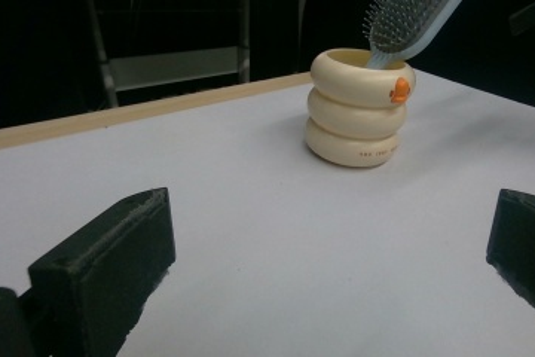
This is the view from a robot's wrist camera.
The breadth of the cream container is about 9.8 cm.
